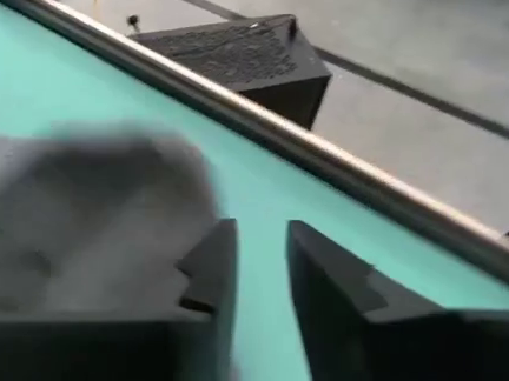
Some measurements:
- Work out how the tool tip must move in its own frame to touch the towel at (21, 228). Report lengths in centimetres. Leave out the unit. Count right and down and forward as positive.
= [-18.1, 9.9, 17.9]
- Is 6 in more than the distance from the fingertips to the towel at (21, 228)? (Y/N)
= N
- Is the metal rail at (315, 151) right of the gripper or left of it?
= right
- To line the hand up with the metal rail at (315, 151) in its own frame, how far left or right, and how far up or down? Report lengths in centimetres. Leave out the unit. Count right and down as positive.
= [7.1, 5.1]
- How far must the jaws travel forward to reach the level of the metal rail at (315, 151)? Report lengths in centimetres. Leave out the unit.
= 24.1
